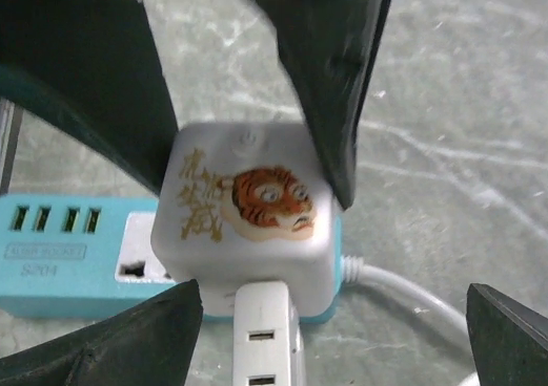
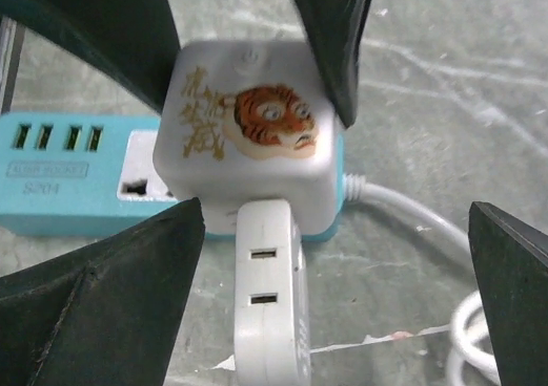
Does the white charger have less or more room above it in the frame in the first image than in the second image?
more
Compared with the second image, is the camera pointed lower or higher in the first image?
higher
